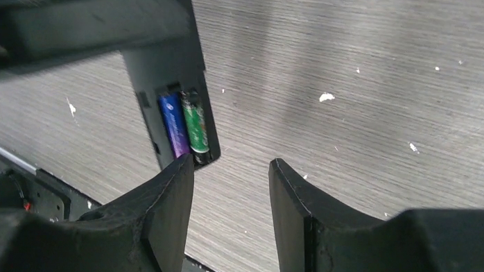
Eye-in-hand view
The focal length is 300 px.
Projected onto the approach axis, the distance from the fingertips to the green battery seen at column 191, row 100 comes to 3 centimeters.
I need to move sideways to line up with the purple-blue battery seen at column 170, row 103, and the move is 3 centimeters to the left.
The left-right offset of the green battery seen at column 191, row 100 with respect to the end effector is 2 centimeters to the left.
